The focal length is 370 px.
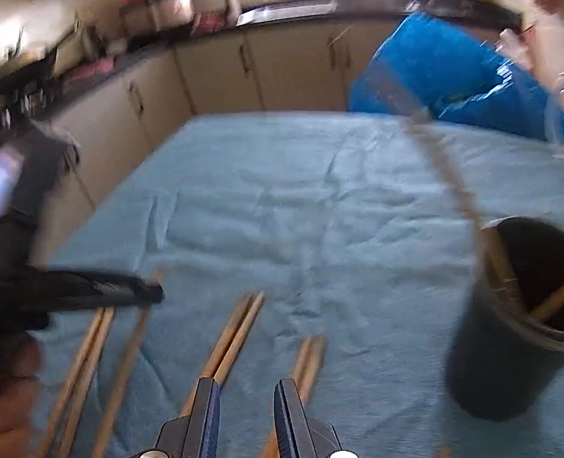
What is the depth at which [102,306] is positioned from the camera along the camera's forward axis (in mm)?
162

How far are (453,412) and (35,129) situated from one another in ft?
0.957

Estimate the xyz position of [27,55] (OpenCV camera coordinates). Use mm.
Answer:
(-849, -666, 968)

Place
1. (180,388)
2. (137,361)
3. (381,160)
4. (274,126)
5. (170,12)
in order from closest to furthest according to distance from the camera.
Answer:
1. (180,388)
2. (137,361)
3. (381,160)
4. (274,126)
5. (170,12)

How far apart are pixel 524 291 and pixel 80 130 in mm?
1253

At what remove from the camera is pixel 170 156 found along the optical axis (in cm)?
52.8

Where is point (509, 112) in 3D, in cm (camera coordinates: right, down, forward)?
(36.7, -20.4, 49.5)

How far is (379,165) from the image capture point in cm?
41.9

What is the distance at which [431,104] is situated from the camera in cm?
71.1

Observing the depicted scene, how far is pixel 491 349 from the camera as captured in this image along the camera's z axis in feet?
0.507

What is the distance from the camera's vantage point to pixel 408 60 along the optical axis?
2.175 ft

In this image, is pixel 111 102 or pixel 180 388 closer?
pixel 180 388

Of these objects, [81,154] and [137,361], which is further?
[81,154]

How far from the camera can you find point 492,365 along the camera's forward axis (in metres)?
0.158

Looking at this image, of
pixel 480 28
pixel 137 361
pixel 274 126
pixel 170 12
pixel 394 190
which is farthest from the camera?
pixel 170 12

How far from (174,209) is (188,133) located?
0.737 feet

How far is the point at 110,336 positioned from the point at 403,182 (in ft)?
1.081

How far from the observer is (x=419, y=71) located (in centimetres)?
67.4

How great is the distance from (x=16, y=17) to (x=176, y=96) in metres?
0.911

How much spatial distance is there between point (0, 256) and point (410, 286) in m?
0.271

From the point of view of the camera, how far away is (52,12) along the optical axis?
1.352 metres

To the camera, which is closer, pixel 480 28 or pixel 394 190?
pixel 394 190

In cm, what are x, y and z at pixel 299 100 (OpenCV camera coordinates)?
(8.1, -54.9, 150.3)
